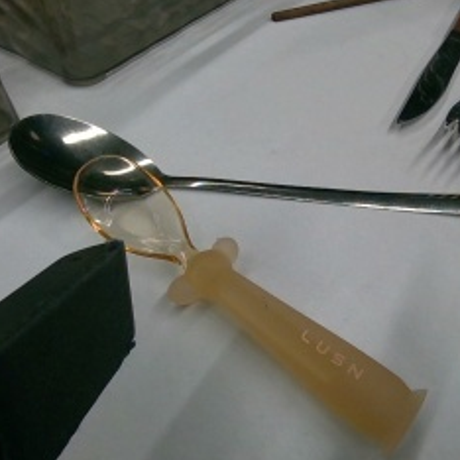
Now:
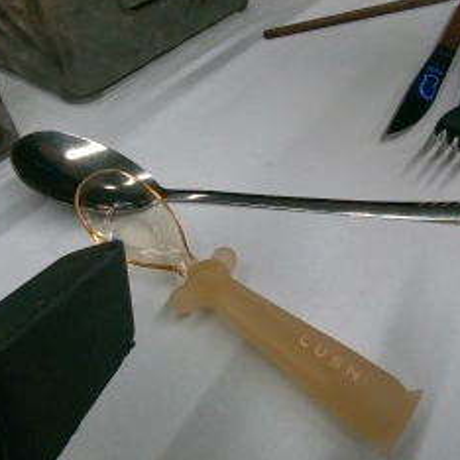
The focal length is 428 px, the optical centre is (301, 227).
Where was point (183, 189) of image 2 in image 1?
[185, 176]
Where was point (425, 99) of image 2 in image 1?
[437, 86]
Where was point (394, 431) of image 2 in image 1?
[395, 432]
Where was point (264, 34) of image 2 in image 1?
[272, 16]
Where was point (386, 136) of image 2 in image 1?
[396, 124]
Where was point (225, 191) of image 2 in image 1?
[228, 179]
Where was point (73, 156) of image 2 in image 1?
[73, 140]
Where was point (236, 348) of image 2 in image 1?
[236, 342]
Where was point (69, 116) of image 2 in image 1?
[70, 99]
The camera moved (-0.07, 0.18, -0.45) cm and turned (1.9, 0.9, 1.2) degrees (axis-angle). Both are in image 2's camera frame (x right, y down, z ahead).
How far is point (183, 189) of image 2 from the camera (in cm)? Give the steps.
Match in image 1: (185, 176)
Lens distortion: small
With the camera's turn undone = (185, 176) rotated by (-1.9, -0.9, -1.2) degrees = (177, 193)
Disparity in x = 177 − 183 = -6 px, too small to triangulate
Depth ≈ 17.5 cm
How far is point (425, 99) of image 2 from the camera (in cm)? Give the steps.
Match in image 1: (437, 86)
Lens distortion: small
With the camera's turn undone = (437, 86) rotated by (-1.9, -0.9, -1.2) degrees = (425, 100)
Disparity in y = 100 − 99 = 1 px, too small to triangulate
Depth ≈ 23.7 cm
